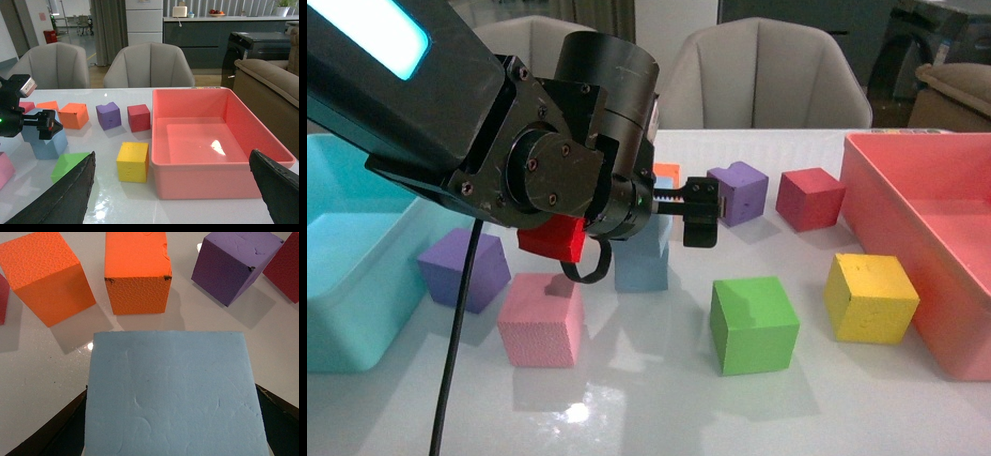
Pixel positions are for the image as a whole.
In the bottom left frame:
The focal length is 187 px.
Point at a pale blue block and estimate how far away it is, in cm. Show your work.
Position in the image: (173, 395)
Edges: (87, 393), (257, 393)
Size in the image = 257 - 87 = 170 px
True size ~ 6.1 cm
Depth = focal length * true size / size in the image = 187 * 6.1 / 170 = 6.7 cm
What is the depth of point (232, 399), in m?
0.066
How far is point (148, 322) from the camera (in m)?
0.210
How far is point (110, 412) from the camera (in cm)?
6.3
